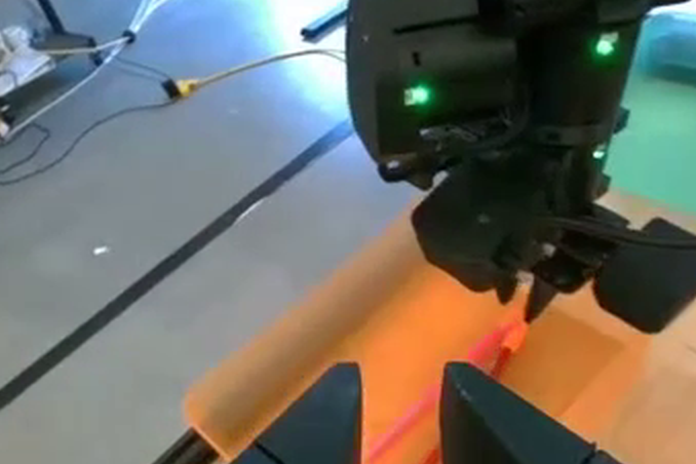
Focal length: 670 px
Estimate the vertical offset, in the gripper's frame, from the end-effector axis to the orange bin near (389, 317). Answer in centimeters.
down by 14.1 centimeters

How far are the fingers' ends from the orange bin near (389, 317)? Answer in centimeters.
39.8 centimeters

